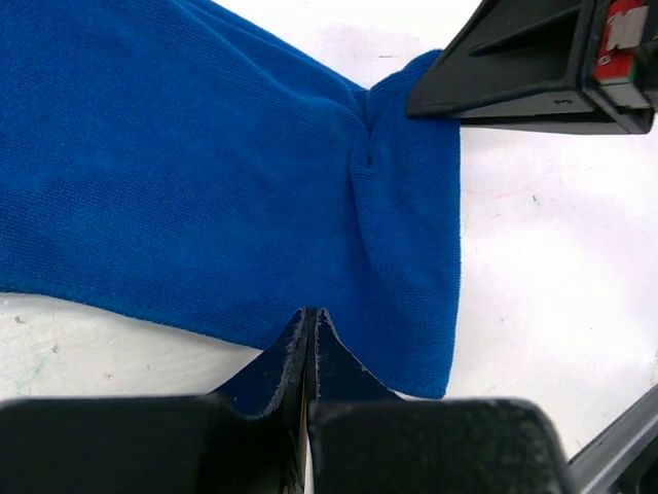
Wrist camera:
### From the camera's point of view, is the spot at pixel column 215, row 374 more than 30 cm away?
No.

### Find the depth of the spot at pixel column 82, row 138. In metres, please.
0.149

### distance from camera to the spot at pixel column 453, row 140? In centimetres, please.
17.8

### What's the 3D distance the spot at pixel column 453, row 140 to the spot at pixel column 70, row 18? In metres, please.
0.163

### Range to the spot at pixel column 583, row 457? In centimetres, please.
25.2

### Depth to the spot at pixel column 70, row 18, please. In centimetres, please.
15.4

